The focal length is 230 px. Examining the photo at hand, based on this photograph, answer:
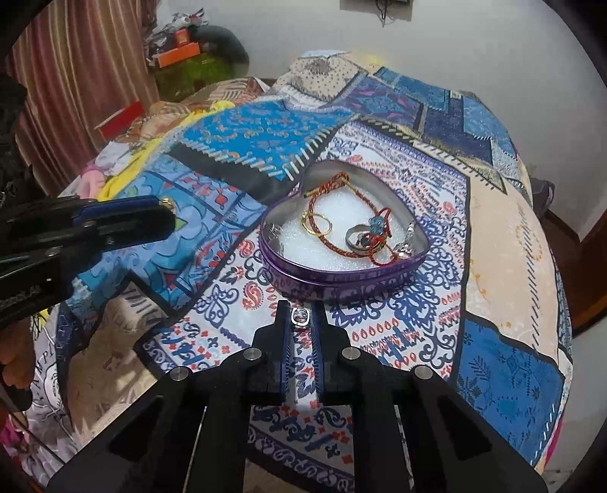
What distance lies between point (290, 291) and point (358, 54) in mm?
906

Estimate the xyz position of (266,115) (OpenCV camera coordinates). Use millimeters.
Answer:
(-41, -192, 291)

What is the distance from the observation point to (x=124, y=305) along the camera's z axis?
141mm

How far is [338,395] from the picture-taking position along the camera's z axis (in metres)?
0.065

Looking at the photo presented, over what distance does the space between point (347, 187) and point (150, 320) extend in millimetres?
169

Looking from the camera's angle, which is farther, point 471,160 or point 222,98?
point 222,98

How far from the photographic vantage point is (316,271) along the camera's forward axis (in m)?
0.111

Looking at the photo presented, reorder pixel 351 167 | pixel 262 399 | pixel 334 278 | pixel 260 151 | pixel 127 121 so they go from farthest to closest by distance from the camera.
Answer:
pixel 127 121 > pixel 260 151 > pixel 351 167 > pixel 334 278 > pixel 262 399

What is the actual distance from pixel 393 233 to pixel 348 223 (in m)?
0.029

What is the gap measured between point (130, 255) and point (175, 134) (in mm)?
270

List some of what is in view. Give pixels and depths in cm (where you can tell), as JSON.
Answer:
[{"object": "striped curtain", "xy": [76, 76]}, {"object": "red cord bracelet", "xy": [342, 212]}, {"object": "small silver ring", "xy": [301, 317]}, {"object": "thin gold hoop", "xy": [317, 224]}, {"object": "silver band", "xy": [357, 237]}, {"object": "heart-shaped tin", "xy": [342, 281], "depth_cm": 11.5}]

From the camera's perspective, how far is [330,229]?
0.143 meters

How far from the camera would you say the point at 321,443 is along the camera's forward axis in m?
0.082

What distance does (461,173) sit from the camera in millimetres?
227

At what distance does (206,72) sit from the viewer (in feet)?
3.804

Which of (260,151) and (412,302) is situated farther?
(260,151)

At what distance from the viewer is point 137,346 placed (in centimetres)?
11.2

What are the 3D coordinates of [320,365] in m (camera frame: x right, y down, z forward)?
(0.009, 0.040, 0.075)
